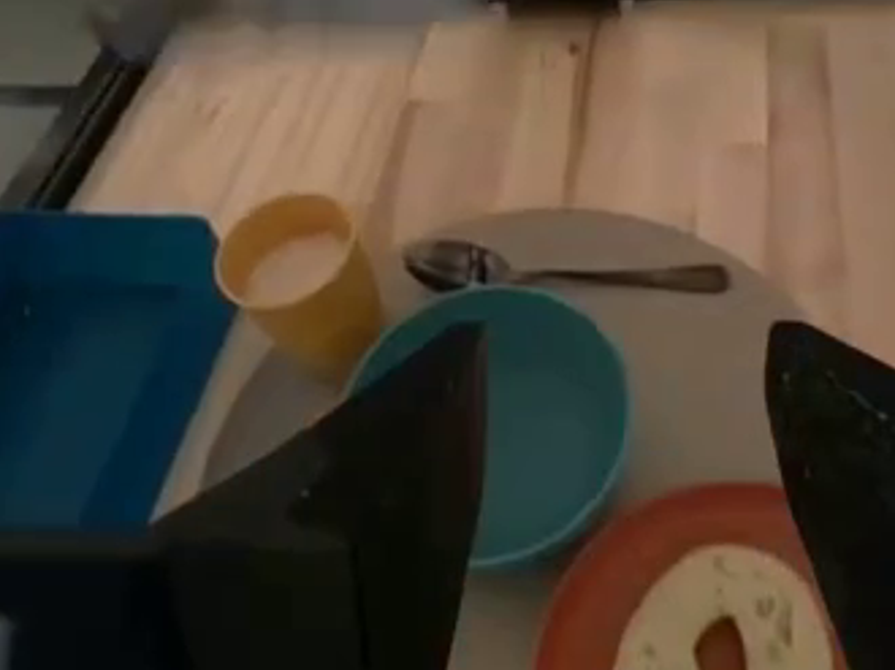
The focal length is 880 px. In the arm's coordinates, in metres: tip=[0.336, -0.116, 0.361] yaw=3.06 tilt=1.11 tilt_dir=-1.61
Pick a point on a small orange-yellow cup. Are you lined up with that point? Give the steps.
Small orange-yellow cup: at (296, 272)
Where the gripper would land if it went straight down: below the picture
Offset right in the picture ≈ -0.185 m
Offset up in the picture ≈ 0.257 m
Picture right, in the arm's axes = (cos(yaw), sin(yaw)) = (cos(3.06), sin(3.06)) = (-0.997, 0.082)
Picture up, in the arm's axes = (-sin(yaw), cos(yaw)) = (-0.082, -0.997)
Move = offset right * picture right + offset up * picture up = -0.185 * (-0.997, 0.082) + 0.257 * (-0.082, -0.997) = (0.163, -0.271) m
New position = tip + move = (0.336, -0.116) + (0.163, -0.271) = (0.499, -0.387) m
Length of the move = sqrt(0.163^2 + (-0.271)^2) = 0.316 m
Lined up (within 0.02 m)? 0.316 >= 0.02, so no
